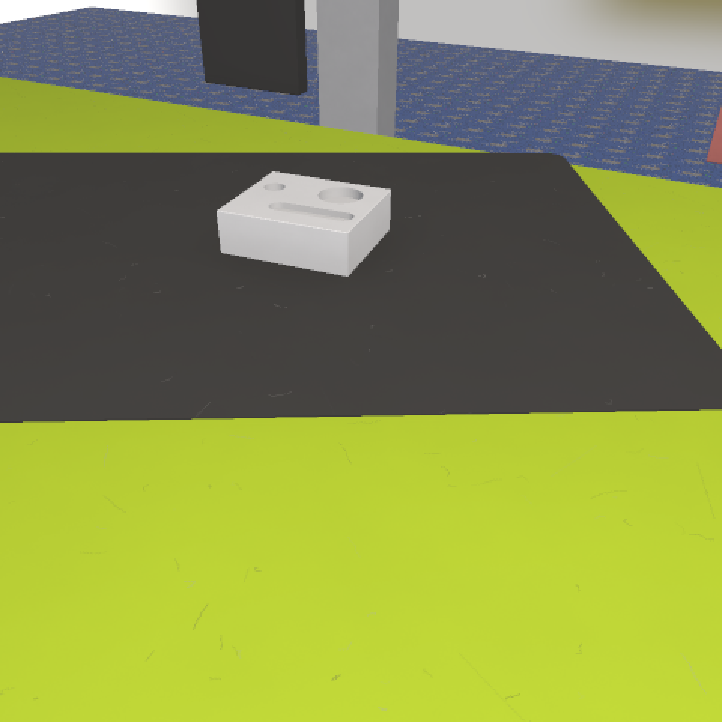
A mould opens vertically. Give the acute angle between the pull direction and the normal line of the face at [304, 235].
About 90°.
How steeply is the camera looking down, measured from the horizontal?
About 34°.
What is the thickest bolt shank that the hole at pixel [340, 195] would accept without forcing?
About 3.2 cm.
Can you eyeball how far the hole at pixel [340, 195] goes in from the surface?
About 0.7 cm.
